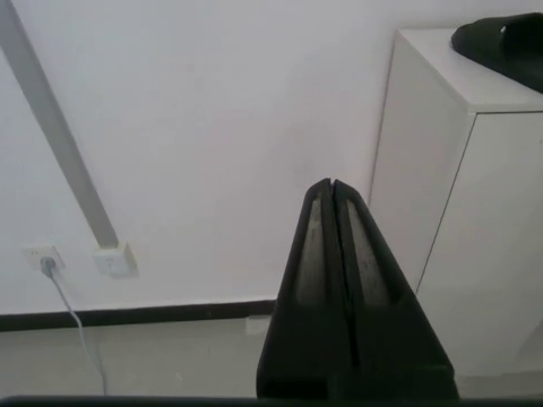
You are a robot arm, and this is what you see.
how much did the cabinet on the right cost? can't tell from the photo
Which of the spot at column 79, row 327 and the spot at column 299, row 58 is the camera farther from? spot at column 79, row 327
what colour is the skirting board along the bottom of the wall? black or very dark
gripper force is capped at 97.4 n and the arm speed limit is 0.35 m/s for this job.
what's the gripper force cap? 97.4 n
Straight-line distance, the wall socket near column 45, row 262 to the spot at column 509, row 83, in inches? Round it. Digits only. 34
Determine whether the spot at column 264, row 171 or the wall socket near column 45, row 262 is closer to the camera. spot at column 264, row 171
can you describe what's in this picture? a dark gripper points towards a white wall with sockets and a plugged-in cable on the left, and a white cabinet with a dark item on top on the right.
